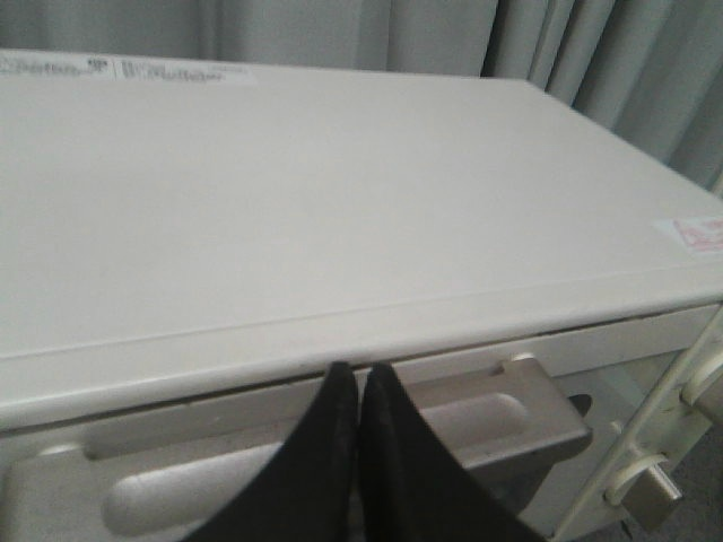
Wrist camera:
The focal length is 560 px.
<question>How far is the door handle at <487, 427> from where the picture was taken?
(A) 0.077 m (B) 0.136 m (C) 0.237 m</question>
<answer>B</answer>
<question>Which one is farther, camera-wise: the point at <196, 449> or the point at <207, 202>?
(A) the point at <196, 449> (B) the point at <207, 202></question>
<answer>B</answer>
<question>Estimate depth: the point at <94, 442>.
(A) 0.043 m (B) 0.070 m (C) 0.026 m (D) 0.115 m</question>
<answer>D</answer>
<question>For this photo, is the point at <572, 165> or the point at <262, 460> closer to the camera?
(A) the point at <262, 460> (B) the point at <572, 165></question>
<answer>A</answer>
<question>Can you tell if the point at <229, 256> is more than 0.3 m away from the camera?
(A) No (B) Yes</question>
<answer>A</answer>
<question>Quick check: how far is the point at <289, 253> from the door handle at <487, 427>?
(A) 0.070 m (B) 0.047 m (C) 0.152 m (D) 0.103 m</question>
<answer>A</answer>
<question>Find out if the point at <289, 253> is farther than 0.36 m from the camera
(A) Yes (B) No</question>
<answer>B</answer>
<question>How far do you reckon the point at <572, 165> is from the point at <229, 256>?
(A) 0.272 m (B) 0.109 m (C) 0.172 m</question>
<answer>C</answer>
